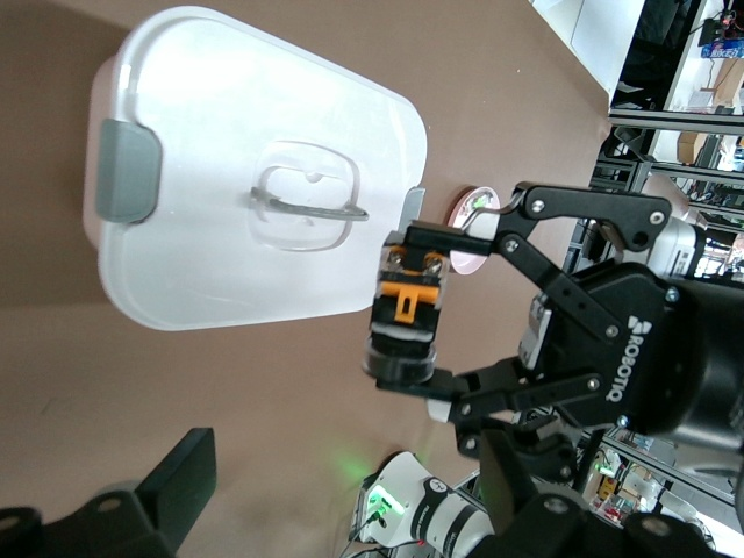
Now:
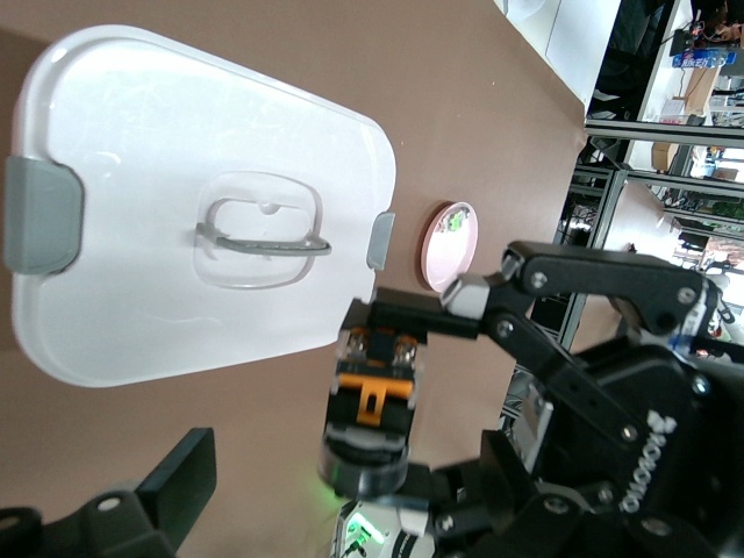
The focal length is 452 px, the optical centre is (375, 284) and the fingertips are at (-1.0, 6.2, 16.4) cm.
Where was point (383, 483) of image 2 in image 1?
[414, 373]
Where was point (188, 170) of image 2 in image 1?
[247, 138]
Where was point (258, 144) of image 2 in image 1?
[306, 117]
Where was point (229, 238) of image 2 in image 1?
[280, 200]
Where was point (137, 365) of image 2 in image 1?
[199, 313]
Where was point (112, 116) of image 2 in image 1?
[188, 86]
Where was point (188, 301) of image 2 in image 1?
[243, 258]
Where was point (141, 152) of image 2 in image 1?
[209, 120]
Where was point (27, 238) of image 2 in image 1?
[116, 191]
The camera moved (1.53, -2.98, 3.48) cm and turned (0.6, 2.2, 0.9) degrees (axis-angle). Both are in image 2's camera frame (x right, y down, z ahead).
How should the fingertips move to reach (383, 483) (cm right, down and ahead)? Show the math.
Same point in image 1: (414, 373)
Lens distortion: small
Without the rotation = (414, 373) rotated by (-0.6, -2.2, -0.9) degrees = (398, 377)
Disparity in y = 377 - 483 = -106 px
Pixels from centre = 377 - 284 = 93 px
Depth = (focal length × move down - pixels from centre × move ahead) / disparity = (452 × (-2.98) - 93 × 3.48) / (-106) = (-1346.96 - 323.64) / (-106) = -1670.6 / (-106) = 15.8 cm
Right of the camera = (x - centre x) × depth / focal length = (383 - 375) × 15.8 / 452 = 0.3 cm
Down from the camera = (y - centre y) × depth / focal length = (483 - 284) × 15.8 / 452 = 7.0 cm
From the fingertips = (right, down, depth) - fingertips = (0.3, 7.0, 15.8) - (-1.0, 6.2, 16.4) = (1.3, 0.8, -0.6) cm
Between the fingers? yes
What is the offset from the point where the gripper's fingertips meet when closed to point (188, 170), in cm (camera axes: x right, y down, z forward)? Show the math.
Same point in image 1: (247, 138)
Lens distortion: small
Without the rotation = (247, 138) rotated by (-0.6, -2.2, -0.9) degrees = (226, 144)
Disparity in x = 226 - 188 = 38 px
Pixels from centre = 226 - 375 = -149 px
Depth = (focal length × move right - pixels from centre × move ahead) / disparity = (452 × 1.53 - (-149) × 3.48) / 38 = (691.56 - (-518.52)) / 38 = 1210.08 / 38 = 31.8 cm
Right of the camera = (x - centre x) × depth / focal length = (188 - 375) × 31.8 / 452 = -13.2 cm
Down from the camera = (y - centre y) × depth / focal length = (170 - 284) × 31.8 / 452 = -8.0 cm
From the fingertips = (right, down, depth) - fingertips = (-13.2, -8.0, 31.8) - (-1.0, 6.2, 16.4) = (-12.2, -14.2, 15.4) cm
Between the fingers? no
